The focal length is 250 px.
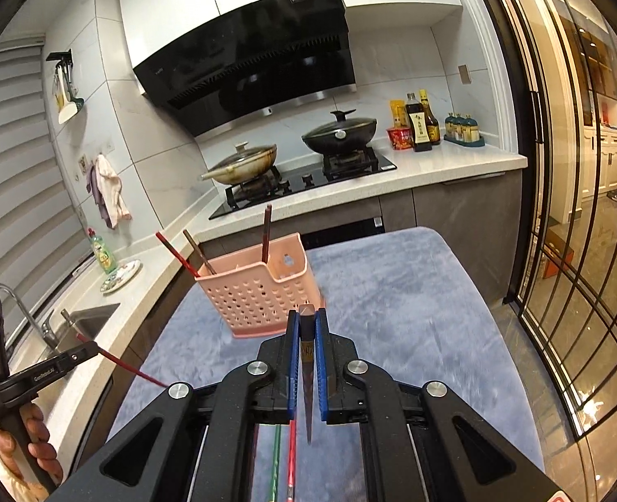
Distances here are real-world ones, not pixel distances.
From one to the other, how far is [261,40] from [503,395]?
3.897ft

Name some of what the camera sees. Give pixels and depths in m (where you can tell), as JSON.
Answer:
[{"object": "basket", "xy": [261, 296], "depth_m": 0.395}, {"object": "brown chopstick", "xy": [307, 374]}]

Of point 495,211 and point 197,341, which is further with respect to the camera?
point 495,211

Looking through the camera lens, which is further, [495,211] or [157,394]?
[495,211]

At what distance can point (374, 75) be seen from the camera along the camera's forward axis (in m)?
1.05

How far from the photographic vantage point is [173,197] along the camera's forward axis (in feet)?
3.28

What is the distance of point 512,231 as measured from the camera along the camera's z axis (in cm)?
83.3

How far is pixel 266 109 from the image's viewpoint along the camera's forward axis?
1.12 metres

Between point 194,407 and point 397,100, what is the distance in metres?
1.39

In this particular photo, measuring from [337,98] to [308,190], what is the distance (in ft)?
2.08

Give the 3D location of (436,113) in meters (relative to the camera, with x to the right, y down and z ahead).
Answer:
(0.698, -0.755, 1.115)

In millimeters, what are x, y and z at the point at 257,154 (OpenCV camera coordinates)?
(-203, -385, 949)

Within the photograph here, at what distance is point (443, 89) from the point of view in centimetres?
103.6

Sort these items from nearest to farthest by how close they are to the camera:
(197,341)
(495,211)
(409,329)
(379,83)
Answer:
(409,329) < (197,341) < (495,211) < (379,83)

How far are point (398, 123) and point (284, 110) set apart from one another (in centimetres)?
58.4

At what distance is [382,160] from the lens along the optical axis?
3.179 feet

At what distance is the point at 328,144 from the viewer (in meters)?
0.91

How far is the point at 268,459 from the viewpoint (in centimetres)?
23.4
